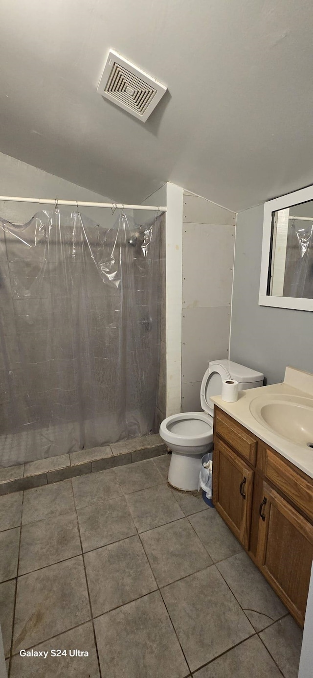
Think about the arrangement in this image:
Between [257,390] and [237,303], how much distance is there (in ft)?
2.70

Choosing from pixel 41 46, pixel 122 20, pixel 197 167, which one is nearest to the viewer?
pixel 122 20

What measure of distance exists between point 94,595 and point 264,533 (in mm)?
818

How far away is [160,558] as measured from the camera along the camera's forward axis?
141cm

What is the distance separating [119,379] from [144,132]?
5.15ft

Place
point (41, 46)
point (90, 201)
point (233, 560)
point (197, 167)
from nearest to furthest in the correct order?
point (41, 46), point (233, 560), point (197, 167), point (90, 201)

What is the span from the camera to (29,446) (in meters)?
2.03

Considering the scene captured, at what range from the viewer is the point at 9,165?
2209mm

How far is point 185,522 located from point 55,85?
2349 mm

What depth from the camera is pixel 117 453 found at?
209cm

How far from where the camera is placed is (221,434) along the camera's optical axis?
57.4 inches

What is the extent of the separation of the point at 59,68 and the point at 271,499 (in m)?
2.00

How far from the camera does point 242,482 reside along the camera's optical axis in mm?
1295

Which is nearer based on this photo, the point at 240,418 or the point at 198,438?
the point at 240,418

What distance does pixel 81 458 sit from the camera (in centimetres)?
204

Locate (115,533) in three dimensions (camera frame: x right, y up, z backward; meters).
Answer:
(-0.23, -1.09, -1.55)

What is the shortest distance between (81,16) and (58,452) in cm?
233

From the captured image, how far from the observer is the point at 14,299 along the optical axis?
6.00 ft

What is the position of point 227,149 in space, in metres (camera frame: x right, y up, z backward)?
(0.36, 0.96, -1.40)

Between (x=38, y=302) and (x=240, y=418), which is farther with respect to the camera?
(x=38, y=302)

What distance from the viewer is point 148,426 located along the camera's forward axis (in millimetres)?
2332

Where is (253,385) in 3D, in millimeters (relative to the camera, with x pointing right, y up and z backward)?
(639, -306, -1815)

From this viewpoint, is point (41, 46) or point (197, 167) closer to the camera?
point (41, 46)
